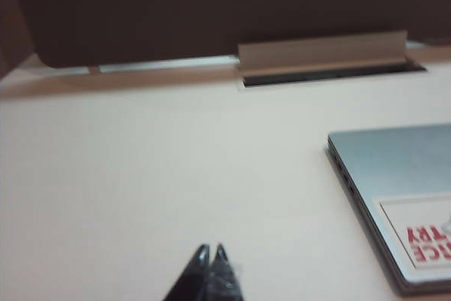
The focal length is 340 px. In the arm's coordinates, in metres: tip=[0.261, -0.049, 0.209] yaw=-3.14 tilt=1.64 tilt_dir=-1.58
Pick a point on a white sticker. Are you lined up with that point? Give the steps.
White sticker: pixel (437, 230)
Going straight down, the gripper lands: below the picture
Gap right in the picture ≈ 0.174 m
Gap up in the picture ≈ 0.176 m
Picture right, in the arm's axes = (cos(yaw), sin(yaw)) = (cos(-3.14), sin(-3.14)) = (-1.000, -0.002)
Picture up, in the arm's axes = (-sin(yaw), cos(yaw)) = (0.002, -1.000)
Move = gap right × picture right + gap up × picture up = 0.174 × (-1.000, -0.002) + 0.176 × (0.002, -1.000) = (-0.174, -0.176) m
Goal = tip + move = (0.261, -0.049) + (-0.174, -0.176) = (0.087, -0.225) m
Length of the move = √((-0.174)² + (-0.176)²) = 0.247 m
Lined up (within 0.02 m)? 0.247 ≥ 0.02, so no
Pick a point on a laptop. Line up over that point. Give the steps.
Laptop: pixel (413, 179)
Going straight down, the gripper lands: below the picture
Gap right in the picture ≈ 0.183 m
Gap up in the picture ≈ 0.248 m
Picture right, in the arm's axes = (cos(yaw), sin(yaw)) = (cos(-3.14), sin(-3.14)) = (-1.000, -0.002)
Picture up, in the arm's axes = (-sin(yaw), cos(yaw)) = (0.002, -1.000)
Move = gap right × picture right + gap up × picture up = 0.183 × (-1.000, -0.002) + 0.248 × (0.002, -1.000) = (-0.183, -0.248) m
Goal = tip + move = (0.261, -0.049) + (-0.183, -0.248) = (0.078, -0.297) m
Length of the move = √((-0.183)² + (-0.248)²) = 0.308 m
Lined up to begin with (within 0.02 m)? 0.308 ≥ 0.02, so no
